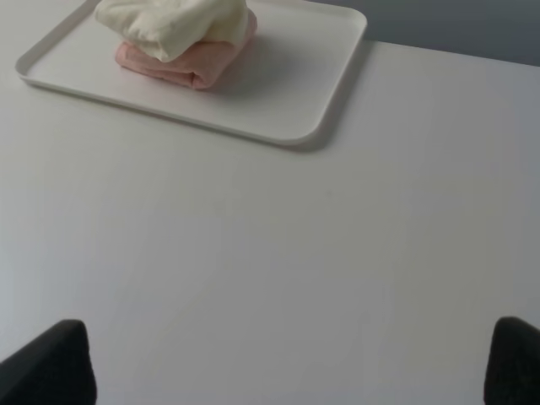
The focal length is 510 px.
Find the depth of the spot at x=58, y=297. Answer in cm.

The depth is 42.1 cm.

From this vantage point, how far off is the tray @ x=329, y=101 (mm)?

About 554 mm from the camera.

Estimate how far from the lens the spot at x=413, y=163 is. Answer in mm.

I'd estimate 504 mm.

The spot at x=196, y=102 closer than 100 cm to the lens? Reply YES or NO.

YES

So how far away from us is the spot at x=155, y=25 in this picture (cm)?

It's about 52.8 cm away.

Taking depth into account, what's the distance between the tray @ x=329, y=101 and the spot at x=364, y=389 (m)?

It's about 0.309 m.

